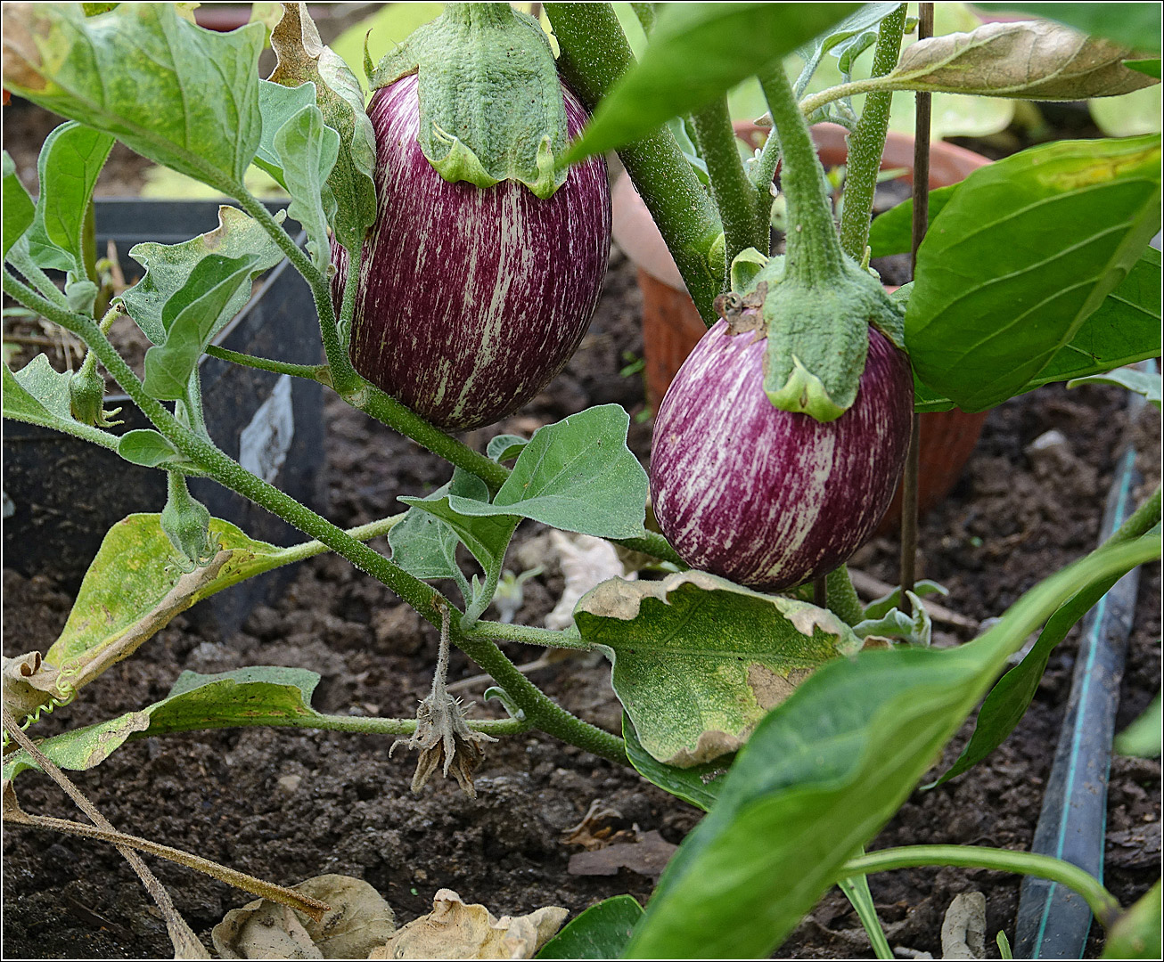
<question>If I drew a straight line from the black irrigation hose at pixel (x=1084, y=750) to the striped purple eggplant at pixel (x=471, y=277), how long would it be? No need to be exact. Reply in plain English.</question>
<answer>The straight-line distance between the black irrigation hose at pixel (x=1084, y=750) and the striped purple eggplant at pixel (x=471, y=277) is 17 inches.</answer>
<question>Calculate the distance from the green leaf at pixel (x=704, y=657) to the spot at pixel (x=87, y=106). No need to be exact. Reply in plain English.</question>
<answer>From the green leaf at pixel (x=704, y=657) to the spot at pixel (x=87, y=106) it is 11 inches.</answer>
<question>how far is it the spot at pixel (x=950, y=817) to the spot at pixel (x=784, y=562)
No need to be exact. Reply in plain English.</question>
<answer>A string stretched from the spot at pixel (x=950, y=817) to the spot at pixel (x=784, y=562) would measure 12 inches.</answer>
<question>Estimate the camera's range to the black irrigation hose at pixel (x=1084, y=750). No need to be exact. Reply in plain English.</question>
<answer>The photo places the black irrigation hose at pixel (x=1084, y=750) at a depth of 34 inches.</answer>
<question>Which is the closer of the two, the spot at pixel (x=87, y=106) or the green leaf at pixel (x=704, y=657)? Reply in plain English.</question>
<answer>Between the spot at pixel (x=87, y=106) and the green leaf at pixel (x=704, y=657), the one that comes first in depth is the spot at pixel (x=87, y=106).</answer>
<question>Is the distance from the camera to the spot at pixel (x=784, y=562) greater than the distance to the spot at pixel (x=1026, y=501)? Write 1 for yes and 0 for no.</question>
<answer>0</answer>
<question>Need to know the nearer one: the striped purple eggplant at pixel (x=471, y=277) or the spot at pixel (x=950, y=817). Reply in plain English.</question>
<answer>For the striped purple eggplant at pixel (x=471, y=277) versus the spot at pixel (x=950, y=817), closer to the camera is the striped purple eggplant at pixel (x=471, y=277).</answer>
